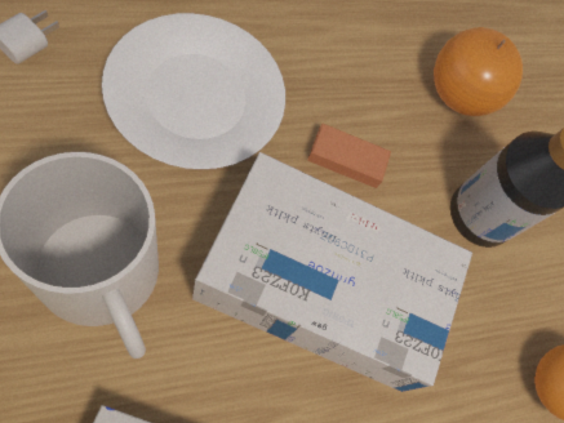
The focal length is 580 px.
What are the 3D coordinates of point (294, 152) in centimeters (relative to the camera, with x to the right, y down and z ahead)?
(1.1, -4.9, 48.6)

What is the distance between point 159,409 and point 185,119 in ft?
0.727

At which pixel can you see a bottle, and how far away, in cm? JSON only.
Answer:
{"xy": [523, 185], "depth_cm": 39.8}

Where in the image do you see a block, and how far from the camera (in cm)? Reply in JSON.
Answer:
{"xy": [350, 156], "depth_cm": 47.4}

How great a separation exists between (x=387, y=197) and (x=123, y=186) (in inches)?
8.65

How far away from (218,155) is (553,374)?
0.302 meters

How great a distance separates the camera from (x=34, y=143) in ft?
1.477

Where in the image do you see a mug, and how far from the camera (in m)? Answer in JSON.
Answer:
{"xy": [81, 240], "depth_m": 0.426}

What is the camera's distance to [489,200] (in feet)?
1.420

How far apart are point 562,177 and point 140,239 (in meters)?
0.302

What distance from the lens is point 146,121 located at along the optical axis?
0.462 m

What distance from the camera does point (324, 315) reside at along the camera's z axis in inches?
14.92

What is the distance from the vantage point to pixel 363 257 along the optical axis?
15.69 inches

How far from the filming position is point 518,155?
40.3cm

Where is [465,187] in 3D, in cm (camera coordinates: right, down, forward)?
(15.2, -2.0, 47.1)

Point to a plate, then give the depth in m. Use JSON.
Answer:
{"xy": [194, 90], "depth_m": 0.485}

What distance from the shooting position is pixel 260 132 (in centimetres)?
47.2

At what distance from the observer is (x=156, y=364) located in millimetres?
408
